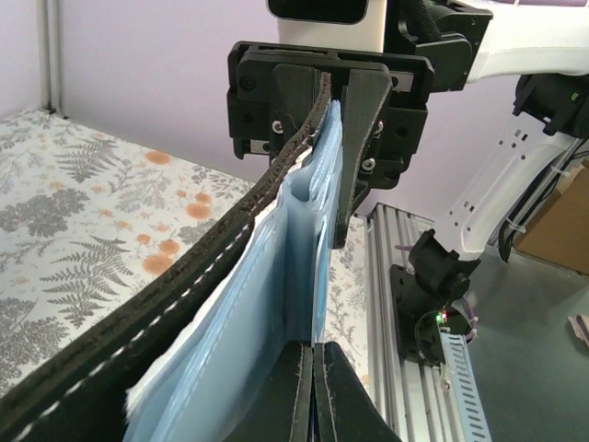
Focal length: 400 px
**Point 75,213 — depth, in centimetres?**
Approx. 59.8 cm.

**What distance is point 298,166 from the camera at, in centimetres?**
Approx. 9.5 cm.

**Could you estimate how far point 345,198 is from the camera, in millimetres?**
Approx. 149 mm.

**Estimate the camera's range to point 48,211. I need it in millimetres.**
Approx. 586 mm.

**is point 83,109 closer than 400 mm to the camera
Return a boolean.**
False

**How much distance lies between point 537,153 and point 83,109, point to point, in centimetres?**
Approx. 84.6 cm.

